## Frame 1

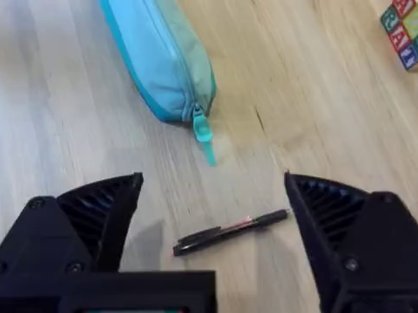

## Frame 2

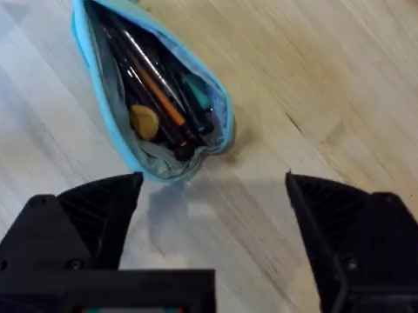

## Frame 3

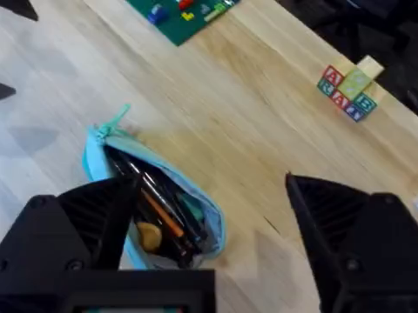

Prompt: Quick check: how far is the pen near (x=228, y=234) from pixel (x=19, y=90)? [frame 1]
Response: The distance separating the pen near (x=228, y=234) and pixel (x=19, y=90) is roughly 28.5cm.

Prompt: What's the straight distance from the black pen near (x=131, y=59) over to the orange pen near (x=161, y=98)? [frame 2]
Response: The distance from the black pen near (x=131, y=59) to the orange pen near (x=161, y=98) is 5.2cm.

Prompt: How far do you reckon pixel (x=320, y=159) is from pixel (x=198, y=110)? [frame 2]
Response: Pixel (x=198, y=110) lies at a distance from pixel (x=320, y=159) of about 15.2cm.

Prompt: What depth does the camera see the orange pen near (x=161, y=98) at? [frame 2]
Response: The orange pen near (x=161, y=98) lies at roughly 33.1cm from the camera.

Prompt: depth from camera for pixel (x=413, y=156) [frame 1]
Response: The camera sees pixel (x=413, y=156) at a depth of 39.5cm.

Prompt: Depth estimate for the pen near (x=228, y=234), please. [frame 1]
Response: The scene depth at the pen near (x=228, y=234) is 33.6cm.

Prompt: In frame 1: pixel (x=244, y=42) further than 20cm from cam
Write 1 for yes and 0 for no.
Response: 1

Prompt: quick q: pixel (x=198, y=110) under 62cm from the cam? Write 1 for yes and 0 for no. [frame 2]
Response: 1

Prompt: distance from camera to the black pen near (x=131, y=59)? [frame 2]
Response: Seen from the camera, the black pen near (x=131, y=59) lies at a depth of 33.1cm.

